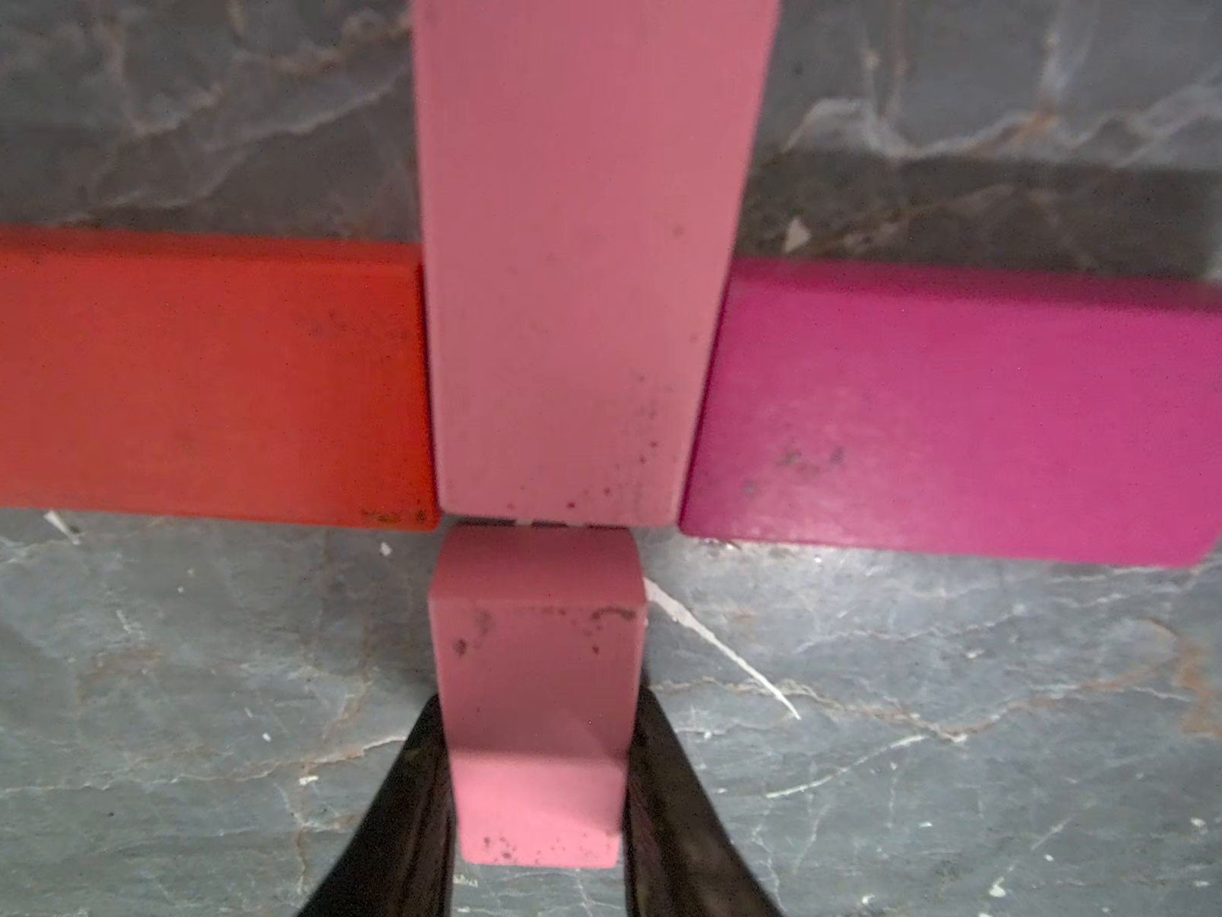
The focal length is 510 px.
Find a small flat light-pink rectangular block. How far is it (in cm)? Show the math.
Pixel: (534, 636)
Edge pixels: (440, 695), (636, 700)
Span in pixels = sqrt((636 - 440)^2 + (700 - 695)^2) = 196 px
True span ≈ 2.8 cm
Depth = focal length * true span / span in pixels = 510 * 2.8 / 196 = 7.3 cm
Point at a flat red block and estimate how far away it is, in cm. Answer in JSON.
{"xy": [159, 381], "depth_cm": 5.4}
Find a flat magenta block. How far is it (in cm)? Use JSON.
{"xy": [958, 412], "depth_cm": 5.2}
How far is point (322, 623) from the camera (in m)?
0.089
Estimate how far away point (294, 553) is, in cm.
8.3
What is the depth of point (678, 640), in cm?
8.7
